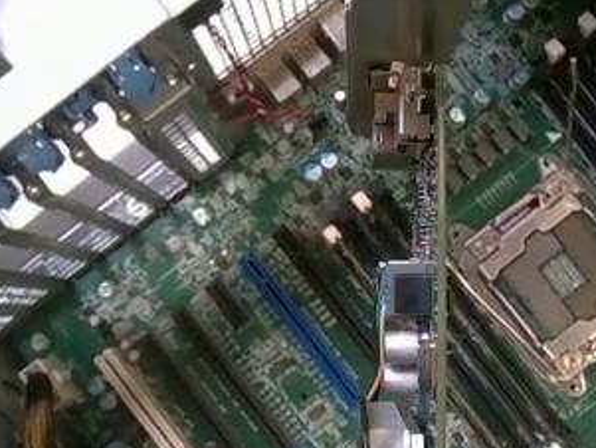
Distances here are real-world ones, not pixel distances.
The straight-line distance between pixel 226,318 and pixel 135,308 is 4.6 cm.
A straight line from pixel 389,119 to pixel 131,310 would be 23.3 cm long.
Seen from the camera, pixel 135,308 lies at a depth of 38.1 cm.
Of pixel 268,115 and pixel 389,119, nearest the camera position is pixel 389,119.
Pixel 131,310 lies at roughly 38.1 cm from the camera.
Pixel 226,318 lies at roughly 36.9 cm from the camera.
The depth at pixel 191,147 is 33.4 cm.
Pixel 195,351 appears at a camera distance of 37.5 cm.
